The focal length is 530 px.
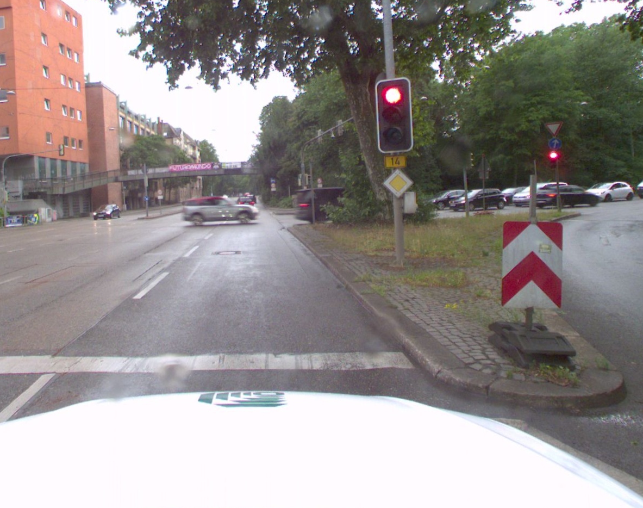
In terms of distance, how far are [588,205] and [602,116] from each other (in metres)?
34.8

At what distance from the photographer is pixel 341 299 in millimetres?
7841

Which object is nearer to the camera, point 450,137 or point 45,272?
point 45,272

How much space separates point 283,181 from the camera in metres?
61.4

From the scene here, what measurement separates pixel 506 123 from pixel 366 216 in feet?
128

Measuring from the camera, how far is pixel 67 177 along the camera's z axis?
198 feet

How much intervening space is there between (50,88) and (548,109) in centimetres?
5489

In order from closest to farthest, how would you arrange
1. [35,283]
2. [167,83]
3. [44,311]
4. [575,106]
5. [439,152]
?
[44,311] → [35,283] → [167,83] → [575,106] → [439,152]

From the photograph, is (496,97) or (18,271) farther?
(496,97)

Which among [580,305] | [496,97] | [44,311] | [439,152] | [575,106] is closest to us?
[44,311]

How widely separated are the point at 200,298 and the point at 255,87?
21443 mm

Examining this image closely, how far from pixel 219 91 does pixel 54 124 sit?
1726 inches

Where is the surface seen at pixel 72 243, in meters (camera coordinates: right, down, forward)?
(-9.54, -0.34, 18.84)

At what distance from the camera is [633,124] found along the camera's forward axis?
198 feet

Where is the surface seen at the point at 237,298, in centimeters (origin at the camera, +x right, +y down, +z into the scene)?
(-130, 65, 789)

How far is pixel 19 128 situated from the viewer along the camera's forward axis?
50761 mm

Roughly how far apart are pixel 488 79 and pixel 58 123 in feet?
163

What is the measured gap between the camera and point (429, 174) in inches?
2492

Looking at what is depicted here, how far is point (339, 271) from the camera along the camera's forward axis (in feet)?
32.0

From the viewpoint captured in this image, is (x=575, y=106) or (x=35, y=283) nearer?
(x=35, y=283)

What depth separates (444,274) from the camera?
30.1 ft

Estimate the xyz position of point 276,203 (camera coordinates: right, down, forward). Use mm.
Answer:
(-5607, -5878, 61362)

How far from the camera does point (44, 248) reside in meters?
17.0
